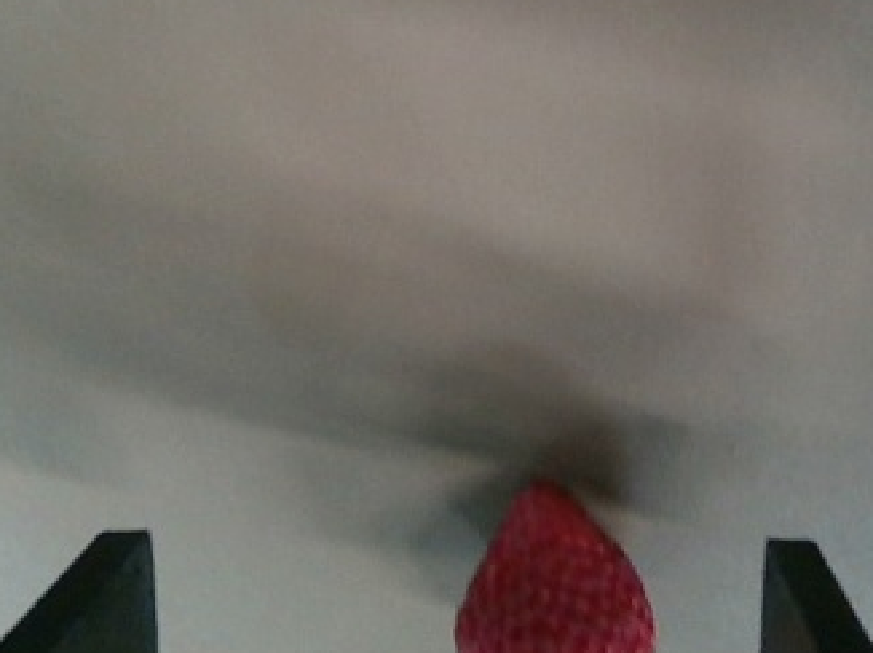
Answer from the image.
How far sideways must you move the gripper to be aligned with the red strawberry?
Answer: right 1.4 centimetres
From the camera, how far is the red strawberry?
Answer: 15.6 centimetres
